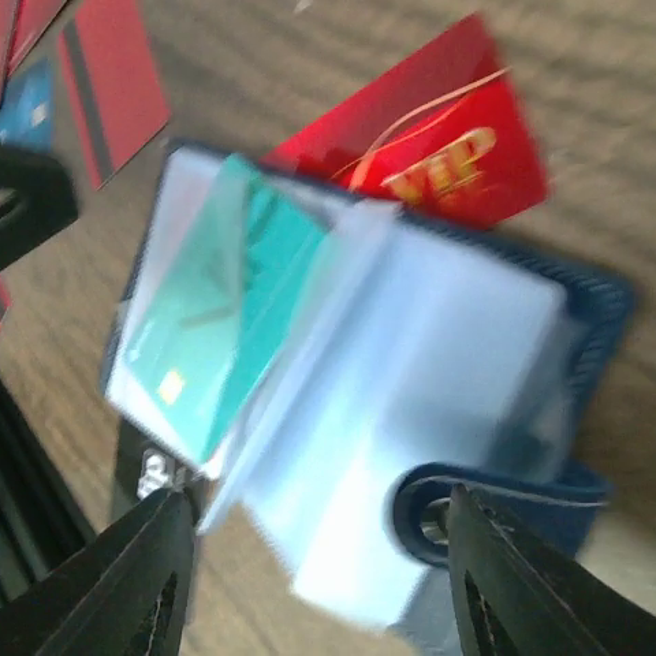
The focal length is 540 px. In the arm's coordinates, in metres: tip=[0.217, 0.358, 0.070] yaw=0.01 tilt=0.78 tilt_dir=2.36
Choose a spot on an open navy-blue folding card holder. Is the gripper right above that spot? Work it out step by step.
Open navy-blue folding card holder: pixel (586, 315)
Spot straight below the gripper: (404, 487)
Error right in the image ≈ 0.037 m
Error up in the image ≈ 0.039 m
Image right, in the arm's axes = (cos(yaw), sin(yaw)) = (cos(0.01), sin(0.01)) = (1.000, 0.010)
Image up, in the arm's axes = (-sin(yaw), cos(yaw)) = (-0.010, 1.000)
Move = error right · image right + error up · image up = 0.037 · (1.000, 0.010) + 0.039 · (-0.010, 1.000) = (0.037, 0.039) m
Goal = tip + move = (0.217, 0.358) + (0.037, 0.039) = (0.254, 0.397) m
Distance to move = √(0.037² + 0.039²) = 0.054 m
Lined up (within 0.02 m)? 0.054 ≥ 0.02, so no
